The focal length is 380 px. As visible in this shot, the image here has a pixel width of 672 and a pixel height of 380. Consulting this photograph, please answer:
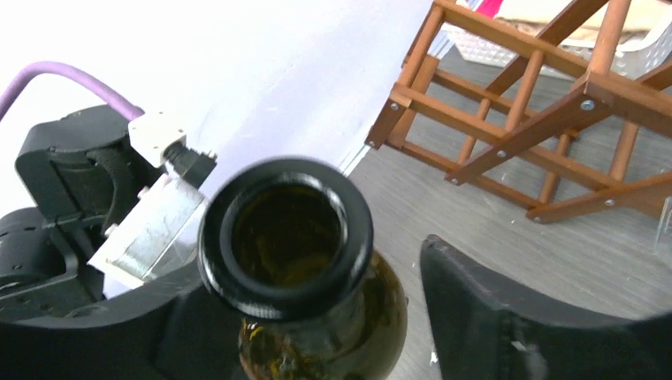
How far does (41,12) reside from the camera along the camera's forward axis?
1.503 ft

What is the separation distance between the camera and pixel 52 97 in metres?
0.50

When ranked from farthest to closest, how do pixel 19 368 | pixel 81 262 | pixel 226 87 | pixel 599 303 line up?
pixel 226 87, pixel 599 303, pixel 81 262, pixel 19 368

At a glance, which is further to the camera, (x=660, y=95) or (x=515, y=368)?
(x=660, y=95)

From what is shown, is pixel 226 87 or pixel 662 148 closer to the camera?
pixel 662 148

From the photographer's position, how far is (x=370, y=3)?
2.196 feet

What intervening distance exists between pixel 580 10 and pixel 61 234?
0.42 m

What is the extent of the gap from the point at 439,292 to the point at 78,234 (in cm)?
22.3

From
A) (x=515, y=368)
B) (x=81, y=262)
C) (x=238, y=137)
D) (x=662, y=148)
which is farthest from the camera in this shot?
(x=238, y=137)

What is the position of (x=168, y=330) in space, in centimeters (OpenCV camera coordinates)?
(-3.4, 2.8, 7.7)

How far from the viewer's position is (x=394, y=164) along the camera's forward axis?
629mm

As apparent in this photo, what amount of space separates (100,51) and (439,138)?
48.9 centimetres

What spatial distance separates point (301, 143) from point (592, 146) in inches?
18.08

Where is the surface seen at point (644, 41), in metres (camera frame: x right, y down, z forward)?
(0.318, -0.153, 0.387)

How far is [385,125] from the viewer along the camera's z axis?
39.3cm

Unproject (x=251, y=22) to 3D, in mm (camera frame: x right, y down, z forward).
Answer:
(-127, -253, 582)

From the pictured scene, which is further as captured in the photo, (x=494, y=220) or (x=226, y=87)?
(x=226, y=87)

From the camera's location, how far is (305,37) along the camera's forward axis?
25.03 inches

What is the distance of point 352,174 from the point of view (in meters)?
0.68

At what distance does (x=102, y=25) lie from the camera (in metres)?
0.49

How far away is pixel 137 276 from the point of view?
0.520ft

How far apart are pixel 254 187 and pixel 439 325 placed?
0.245 feet

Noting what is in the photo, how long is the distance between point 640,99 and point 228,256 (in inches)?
10.18
